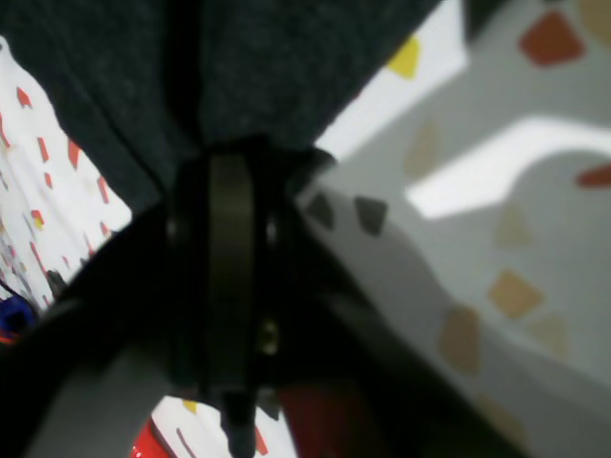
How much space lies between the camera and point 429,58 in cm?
8.5

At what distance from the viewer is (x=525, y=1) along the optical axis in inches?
2.91

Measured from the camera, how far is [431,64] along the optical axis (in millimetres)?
85

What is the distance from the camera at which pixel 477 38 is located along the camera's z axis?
0.261 ft

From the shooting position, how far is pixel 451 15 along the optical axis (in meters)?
0.080
